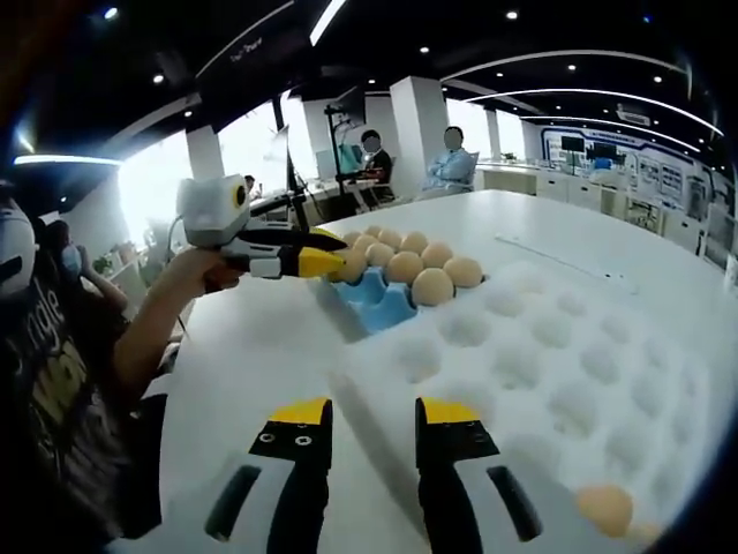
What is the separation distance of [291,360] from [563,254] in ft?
1.47

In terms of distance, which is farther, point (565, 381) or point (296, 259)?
point (296, 259)

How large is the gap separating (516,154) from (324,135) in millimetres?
5399

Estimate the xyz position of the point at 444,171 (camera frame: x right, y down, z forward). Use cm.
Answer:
(64.1, -102.7, 194.6)

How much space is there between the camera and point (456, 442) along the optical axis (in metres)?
0.07

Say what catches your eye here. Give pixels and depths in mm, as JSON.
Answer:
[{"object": "white tray", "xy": [542, 346], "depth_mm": 145}]

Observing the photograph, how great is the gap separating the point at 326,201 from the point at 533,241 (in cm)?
217.0

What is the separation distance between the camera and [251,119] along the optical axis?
3.37m

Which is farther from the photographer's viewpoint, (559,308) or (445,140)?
(445,140)

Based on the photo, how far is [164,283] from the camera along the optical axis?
0.665 feet

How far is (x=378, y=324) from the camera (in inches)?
8.34

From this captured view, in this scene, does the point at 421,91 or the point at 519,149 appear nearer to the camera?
the point at 421,91

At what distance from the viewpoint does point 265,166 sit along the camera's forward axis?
880 mm

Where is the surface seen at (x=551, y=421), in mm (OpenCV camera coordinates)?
(102, 78, 94)

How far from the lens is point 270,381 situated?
20.0 cm

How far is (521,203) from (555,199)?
6.383ft

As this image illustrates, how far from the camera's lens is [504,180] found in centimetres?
262.5

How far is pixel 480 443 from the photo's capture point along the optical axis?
0.06 metres
